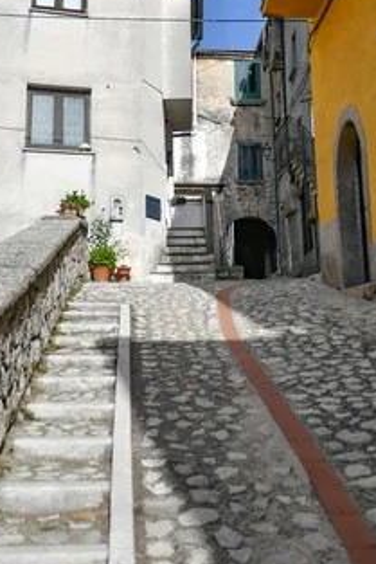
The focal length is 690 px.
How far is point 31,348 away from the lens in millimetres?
5432

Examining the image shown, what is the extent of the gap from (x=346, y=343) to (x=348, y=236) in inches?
140

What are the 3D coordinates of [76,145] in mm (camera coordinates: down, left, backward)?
(-2710, 2205, -13595)

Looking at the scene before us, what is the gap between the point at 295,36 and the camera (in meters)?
18.7

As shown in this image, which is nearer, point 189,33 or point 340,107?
point 340,107

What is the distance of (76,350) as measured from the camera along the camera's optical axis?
6.35 metres

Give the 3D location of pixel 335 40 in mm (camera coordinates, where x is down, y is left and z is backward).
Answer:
(-3532, -2167, -9765)

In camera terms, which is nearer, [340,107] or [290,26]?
[340,107]

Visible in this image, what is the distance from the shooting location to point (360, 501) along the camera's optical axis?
11.8ft

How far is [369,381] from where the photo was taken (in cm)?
546

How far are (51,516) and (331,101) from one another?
8.10 m

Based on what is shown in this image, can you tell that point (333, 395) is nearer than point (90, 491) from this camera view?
No

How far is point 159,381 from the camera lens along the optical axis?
5678 millimetres

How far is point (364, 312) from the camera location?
785 centimetres

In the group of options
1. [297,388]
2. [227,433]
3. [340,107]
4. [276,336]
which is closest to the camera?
[227,433]

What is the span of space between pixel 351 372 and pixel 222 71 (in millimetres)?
22495

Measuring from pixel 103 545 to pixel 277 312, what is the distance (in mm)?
5358

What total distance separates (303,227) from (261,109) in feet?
31.0

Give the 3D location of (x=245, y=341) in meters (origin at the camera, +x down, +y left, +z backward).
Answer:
(0.57, -0.57, -6.96)

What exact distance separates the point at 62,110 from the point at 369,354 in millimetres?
9372

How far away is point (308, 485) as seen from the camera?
380 cm

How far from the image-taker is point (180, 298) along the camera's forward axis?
31.7 ft

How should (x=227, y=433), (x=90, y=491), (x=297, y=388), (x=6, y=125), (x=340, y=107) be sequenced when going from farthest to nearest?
1. (x=6, y=125)
2. (x=340, y=107)
3. (x=297, y=388)
4. (x=227, y=433)
5. (x=90, y=491)
